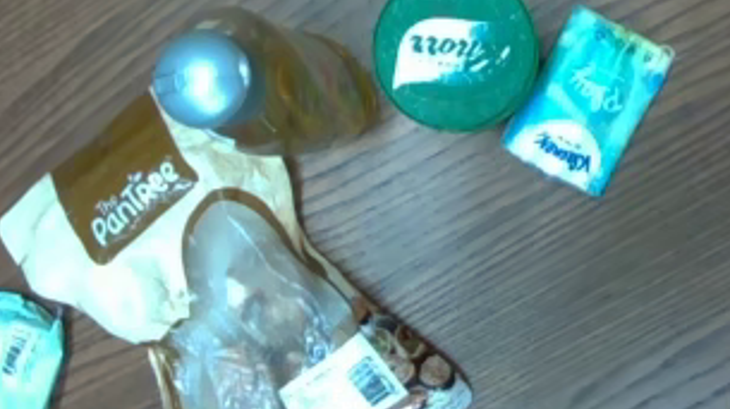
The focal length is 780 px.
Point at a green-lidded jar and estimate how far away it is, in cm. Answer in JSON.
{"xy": [458, 46], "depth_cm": 29.9}
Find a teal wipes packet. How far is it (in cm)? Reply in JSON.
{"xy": [575, 120], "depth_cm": 35.1}
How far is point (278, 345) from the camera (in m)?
0.374
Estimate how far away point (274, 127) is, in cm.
27.4
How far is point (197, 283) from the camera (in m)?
0.381
